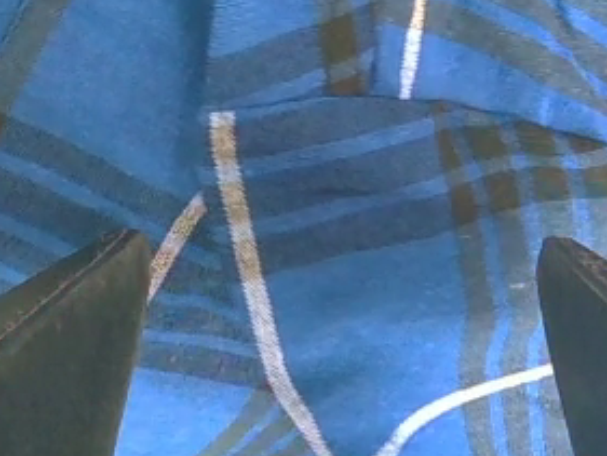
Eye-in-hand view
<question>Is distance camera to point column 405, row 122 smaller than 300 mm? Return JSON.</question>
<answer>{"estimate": true}</answer>
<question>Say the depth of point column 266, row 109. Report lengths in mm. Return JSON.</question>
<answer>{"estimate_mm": 138}</answer>
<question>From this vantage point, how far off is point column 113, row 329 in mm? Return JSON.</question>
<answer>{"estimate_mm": 135}</answer>
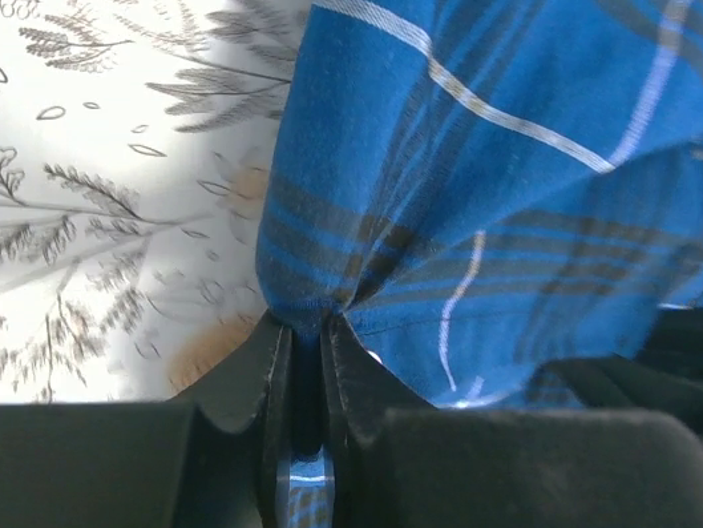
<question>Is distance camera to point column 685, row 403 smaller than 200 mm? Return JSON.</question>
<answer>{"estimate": false}</answer>
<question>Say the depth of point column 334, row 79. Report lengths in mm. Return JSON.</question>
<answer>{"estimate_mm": 116}</answer>
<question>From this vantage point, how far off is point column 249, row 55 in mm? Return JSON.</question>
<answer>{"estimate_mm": 132}</answer>
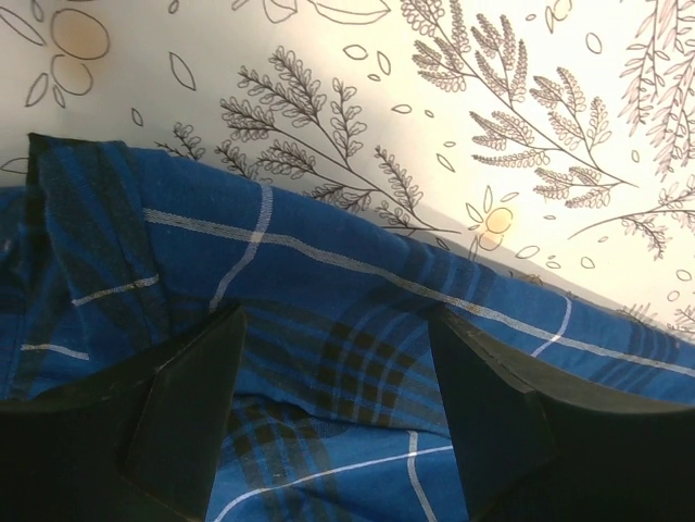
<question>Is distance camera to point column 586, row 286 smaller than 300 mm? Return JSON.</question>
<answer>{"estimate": true}</answer>
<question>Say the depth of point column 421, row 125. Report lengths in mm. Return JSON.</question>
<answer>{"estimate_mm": 132}</answer>
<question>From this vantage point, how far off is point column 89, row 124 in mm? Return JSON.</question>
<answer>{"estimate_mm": 114}</answer>
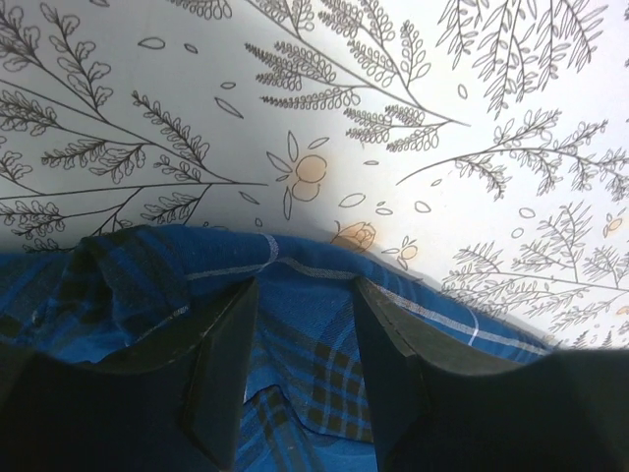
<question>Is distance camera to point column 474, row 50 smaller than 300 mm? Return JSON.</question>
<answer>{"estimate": true}</answer>
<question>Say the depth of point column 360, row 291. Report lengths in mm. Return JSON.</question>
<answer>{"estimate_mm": 127}</answer>
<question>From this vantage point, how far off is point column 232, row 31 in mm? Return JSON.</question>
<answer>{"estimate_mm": 96}</answer>
